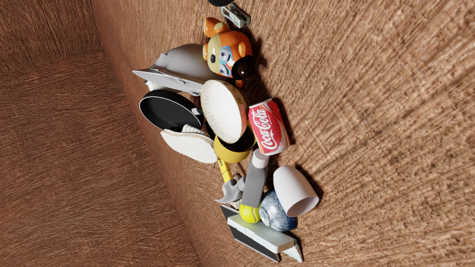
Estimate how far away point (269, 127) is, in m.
0.661
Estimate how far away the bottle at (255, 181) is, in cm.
81.8
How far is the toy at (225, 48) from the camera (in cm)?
71.3
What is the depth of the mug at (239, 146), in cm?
84.7
